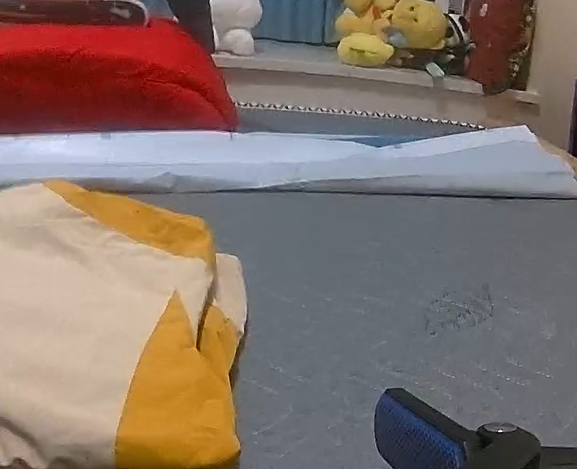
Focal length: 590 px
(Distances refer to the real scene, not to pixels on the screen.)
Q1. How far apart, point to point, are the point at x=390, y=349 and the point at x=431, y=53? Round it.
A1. They're about 142 cm apart.

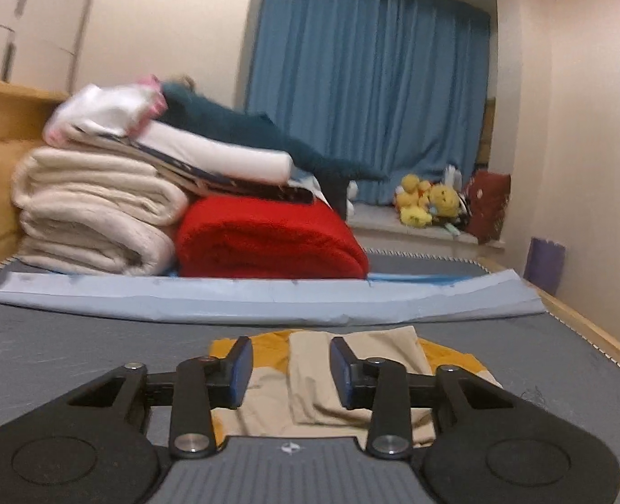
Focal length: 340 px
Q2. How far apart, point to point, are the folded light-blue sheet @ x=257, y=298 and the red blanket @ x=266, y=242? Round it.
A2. They're about 17 cm apart.

